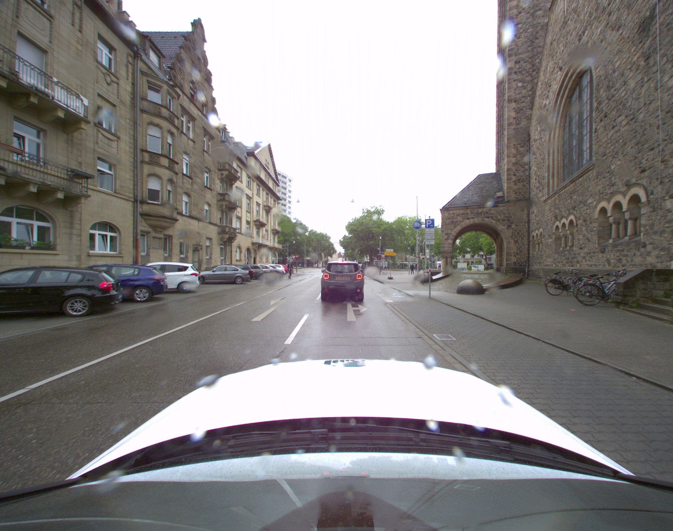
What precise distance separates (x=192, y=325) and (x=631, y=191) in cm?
1504

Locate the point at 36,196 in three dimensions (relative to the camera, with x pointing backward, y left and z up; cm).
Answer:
(-1126, 1364, 297)

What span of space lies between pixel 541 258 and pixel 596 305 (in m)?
12.4

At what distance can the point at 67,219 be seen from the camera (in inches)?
494

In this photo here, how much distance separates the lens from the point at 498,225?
22550mm

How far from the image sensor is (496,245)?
28122 millimetres

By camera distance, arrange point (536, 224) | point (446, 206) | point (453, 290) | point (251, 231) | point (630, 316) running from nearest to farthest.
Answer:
1. point (630, 316)
2. point (453, 290)
3. point (536, 224)
4. point (446, 206)
5. point (251, 231)

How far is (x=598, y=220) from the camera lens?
11.2 m

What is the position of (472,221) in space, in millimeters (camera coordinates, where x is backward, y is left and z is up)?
(-23393, -12235, 3942)

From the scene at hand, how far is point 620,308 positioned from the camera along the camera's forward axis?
748 centimetres

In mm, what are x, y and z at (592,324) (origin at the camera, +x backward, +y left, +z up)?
(-5832, -5828, -1387)

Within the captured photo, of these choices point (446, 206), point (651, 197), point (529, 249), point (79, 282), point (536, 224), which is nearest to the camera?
point (79, 282)

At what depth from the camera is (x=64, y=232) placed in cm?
1238

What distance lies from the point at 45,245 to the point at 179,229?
34.1 ft

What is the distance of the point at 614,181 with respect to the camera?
32.9 feet

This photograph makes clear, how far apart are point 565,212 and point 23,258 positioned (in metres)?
27.0

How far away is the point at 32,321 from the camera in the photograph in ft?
22.1

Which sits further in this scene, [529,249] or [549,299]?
[529,249]

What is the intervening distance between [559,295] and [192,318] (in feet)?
46.9

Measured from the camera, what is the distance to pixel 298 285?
742 inches

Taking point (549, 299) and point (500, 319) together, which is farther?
point (549, 299)

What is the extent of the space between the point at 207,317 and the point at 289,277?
23.0 m

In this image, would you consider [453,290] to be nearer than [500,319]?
No
